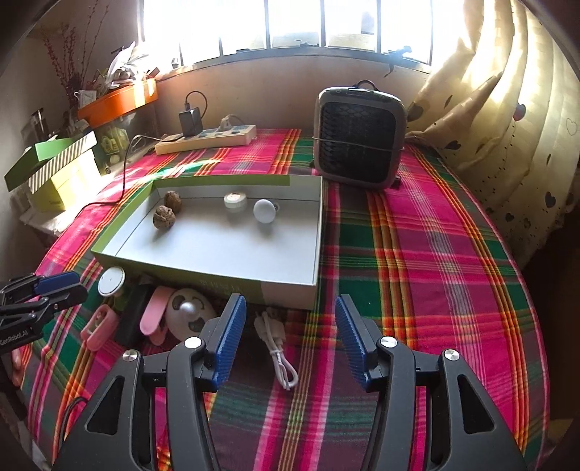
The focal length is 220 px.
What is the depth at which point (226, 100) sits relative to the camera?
51.6 centimetres

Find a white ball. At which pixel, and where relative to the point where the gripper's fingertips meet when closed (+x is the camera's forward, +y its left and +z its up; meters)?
(264, 211), offset (0.100, 0.026, 0.070)

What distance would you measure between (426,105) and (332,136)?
32.7 cm

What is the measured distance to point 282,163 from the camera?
355 mm

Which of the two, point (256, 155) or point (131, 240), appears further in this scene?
point (256, 155)

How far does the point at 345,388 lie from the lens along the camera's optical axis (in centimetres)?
12.4

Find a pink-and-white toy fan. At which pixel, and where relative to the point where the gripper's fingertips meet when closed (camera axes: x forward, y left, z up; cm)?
(189, 312), offset (1.6, 7.3, -1.3)

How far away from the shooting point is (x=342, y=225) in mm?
238

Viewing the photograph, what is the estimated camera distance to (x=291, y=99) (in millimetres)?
488

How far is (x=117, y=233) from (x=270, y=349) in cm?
22.8

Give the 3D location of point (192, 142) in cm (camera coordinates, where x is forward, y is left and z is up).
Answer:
(43.5, 21.6, 22.8)

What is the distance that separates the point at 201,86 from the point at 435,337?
736 mm

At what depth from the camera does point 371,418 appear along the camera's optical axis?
0.106 m

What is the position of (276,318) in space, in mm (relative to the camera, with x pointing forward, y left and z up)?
(157, 9, -55)

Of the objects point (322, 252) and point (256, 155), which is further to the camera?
point (256, 155)

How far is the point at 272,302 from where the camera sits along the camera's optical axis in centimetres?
16.6

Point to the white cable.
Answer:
(277, 348)

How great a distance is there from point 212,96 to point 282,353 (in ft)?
2.148

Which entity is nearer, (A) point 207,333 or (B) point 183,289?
(A) point 207,333

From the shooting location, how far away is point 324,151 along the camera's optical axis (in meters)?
0.271
